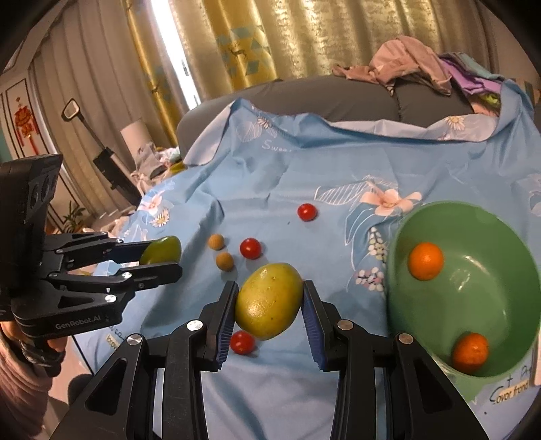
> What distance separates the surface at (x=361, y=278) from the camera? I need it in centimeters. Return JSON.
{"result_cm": 21.1}
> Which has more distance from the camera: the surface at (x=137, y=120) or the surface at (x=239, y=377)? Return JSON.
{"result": "surface at (x=137, y=120)"}
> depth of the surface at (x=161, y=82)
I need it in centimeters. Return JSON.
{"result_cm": 82.6}
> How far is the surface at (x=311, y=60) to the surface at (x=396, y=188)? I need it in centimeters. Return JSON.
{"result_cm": 83.2}
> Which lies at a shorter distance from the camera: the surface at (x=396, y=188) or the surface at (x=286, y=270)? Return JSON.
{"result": "surface at (x=286, y=270)"}
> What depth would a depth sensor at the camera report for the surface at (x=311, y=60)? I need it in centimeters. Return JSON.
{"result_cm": 71.6}
